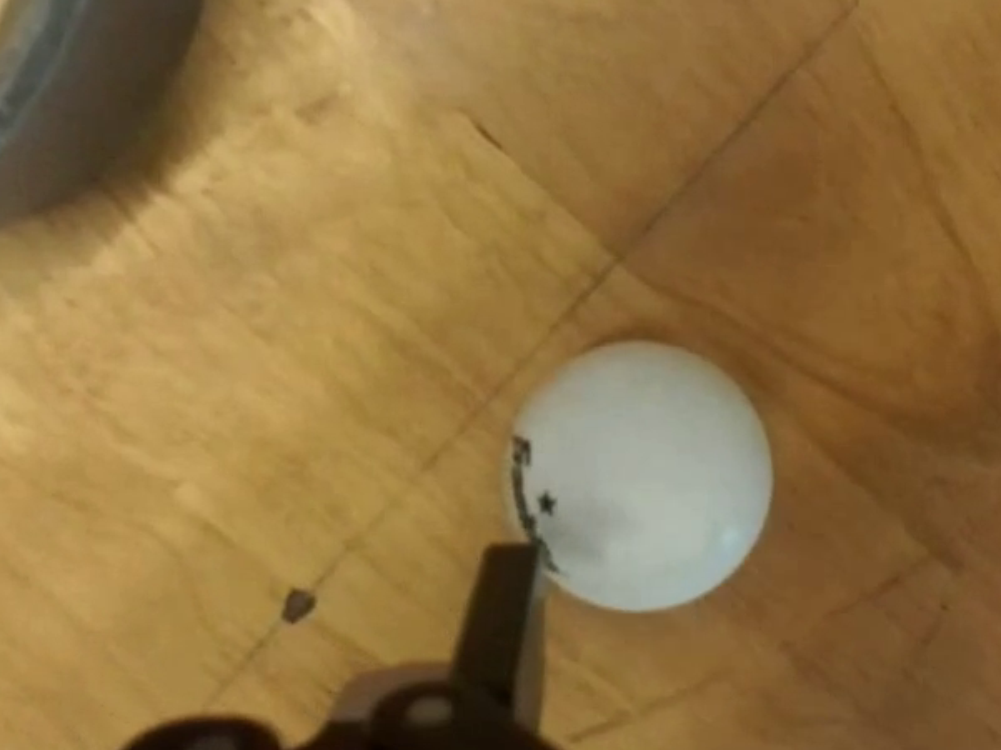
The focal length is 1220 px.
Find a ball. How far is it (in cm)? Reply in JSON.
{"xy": [642, 449], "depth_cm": 17.0}
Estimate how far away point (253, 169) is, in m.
0.19
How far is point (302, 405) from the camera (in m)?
0.20
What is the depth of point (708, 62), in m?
0.19
